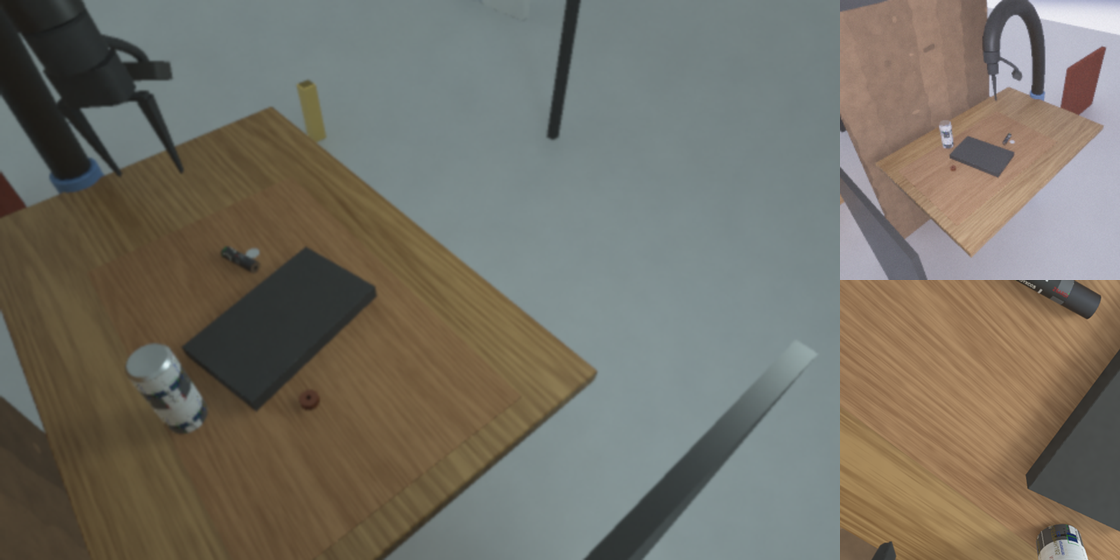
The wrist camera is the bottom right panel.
The fingertips would come level with the battery at (1067, 295) after a forward move of 20.7 cm.
In the photo, the battery at (1067, 295) is found to the right of the gripper.
